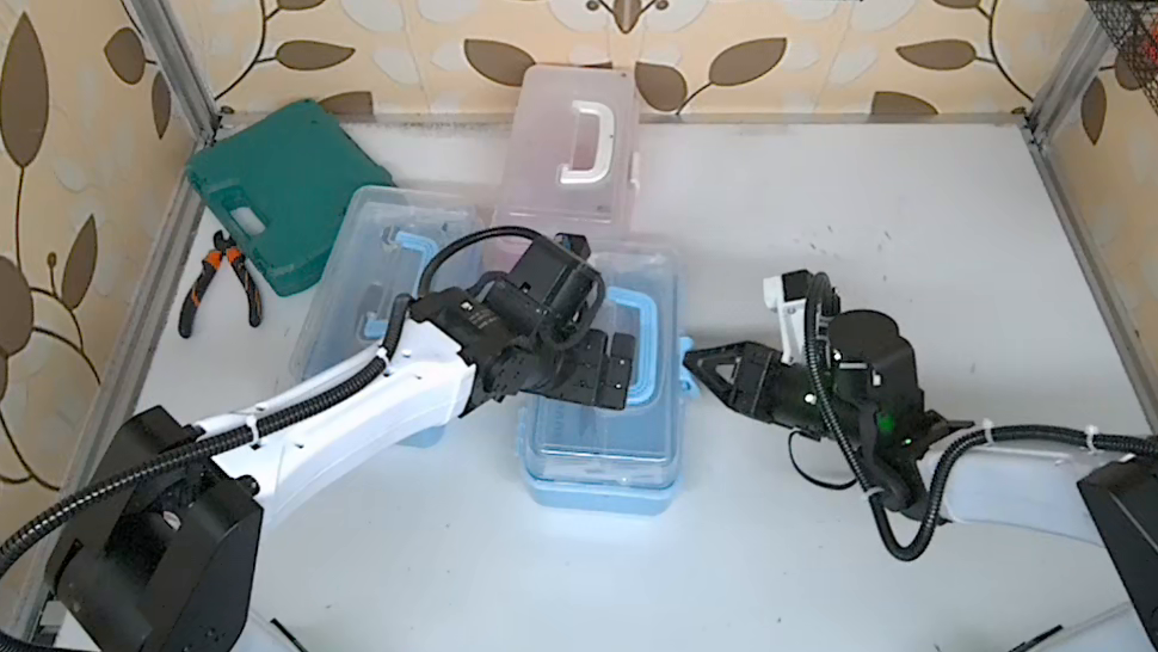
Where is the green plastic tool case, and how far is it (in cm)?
(285, 178), 109.2 cm
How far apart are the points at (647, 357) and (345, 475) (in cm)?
39.0
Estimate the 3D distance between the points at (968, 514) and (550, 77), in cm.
69.0
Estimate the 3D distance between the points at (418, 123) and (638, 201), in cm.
36.1
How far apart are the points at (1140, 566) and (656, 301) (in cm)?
48.3
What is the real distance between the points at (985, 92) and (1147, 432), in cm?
49.9
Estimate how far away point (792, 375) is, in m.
0.799
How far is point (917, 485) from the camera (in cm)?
66.9
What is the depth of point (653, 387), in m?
0.837
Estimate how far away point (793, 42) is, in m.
1.165
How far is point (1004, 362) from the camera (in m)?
0.990
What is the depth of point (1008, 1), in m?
1.107
